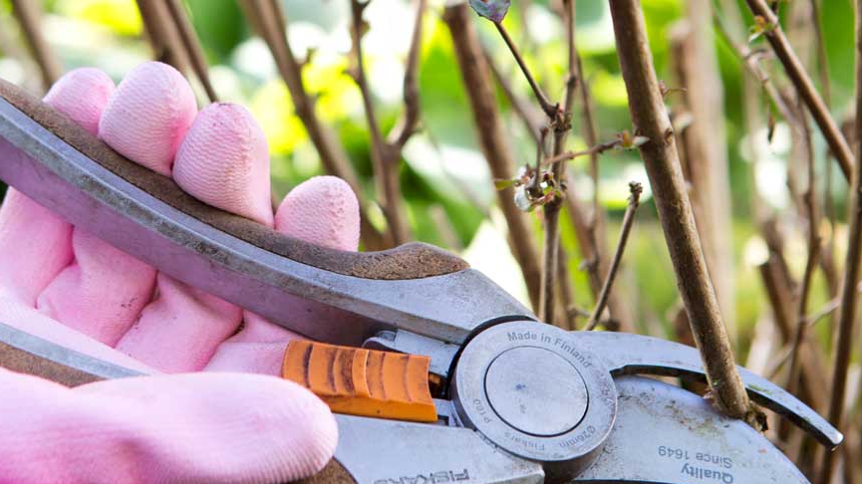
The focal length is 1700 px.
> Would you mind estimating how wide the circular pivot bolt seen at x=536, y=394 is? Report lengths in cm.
Roughly 3.4 centimetres.
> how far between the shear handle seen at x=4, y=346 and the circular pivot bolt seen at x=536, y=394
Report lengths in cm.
Roughly 10.4 centimetres.
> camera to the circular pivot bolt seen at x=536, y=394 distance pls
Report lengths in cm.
Roughly 33.5 centimetres.
